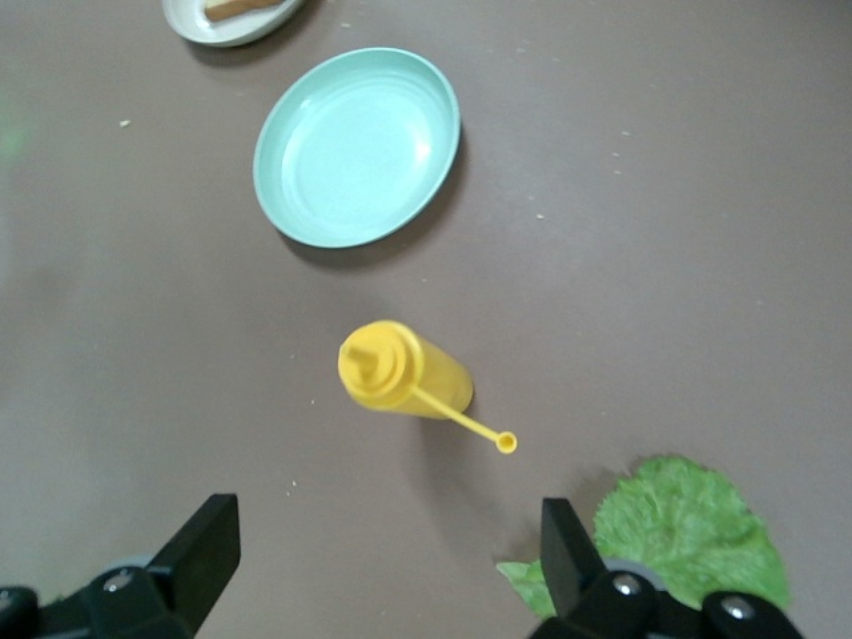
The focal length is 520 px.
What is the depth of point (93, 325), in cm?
53.2
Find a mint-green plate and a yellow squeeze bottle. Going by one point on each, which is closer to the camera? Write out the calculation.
Mint-green plate: at (360, 140), depth ≈ 48.1 cm
Yellow squeeze bottle: at (392, 372), depth ≈ 25.9 cm
Compare the depths: 25.9 < 48.1
Closer: yellow squeeze bottle
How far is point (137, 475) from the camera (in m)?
0.472
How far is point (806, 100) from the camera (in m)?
0.376
